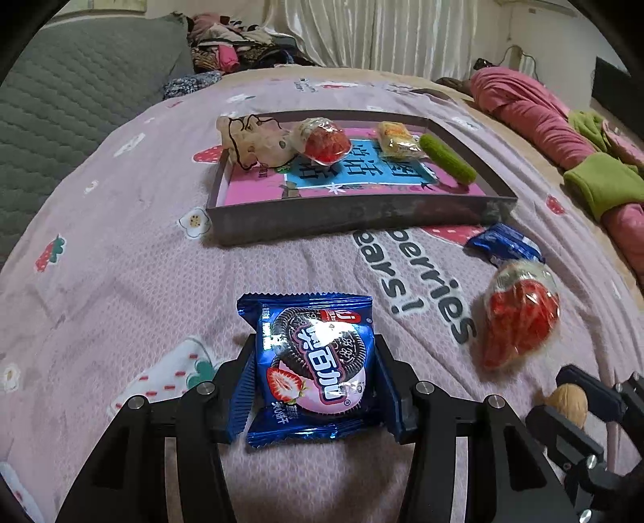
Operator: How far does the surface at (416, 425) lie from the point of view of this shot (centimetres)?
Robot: 6.5 centimetres
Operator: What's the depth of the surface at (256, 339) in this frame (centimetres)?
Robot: 10.3 centimetres
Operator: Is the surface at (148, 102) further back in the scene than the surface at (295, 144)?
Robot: yes
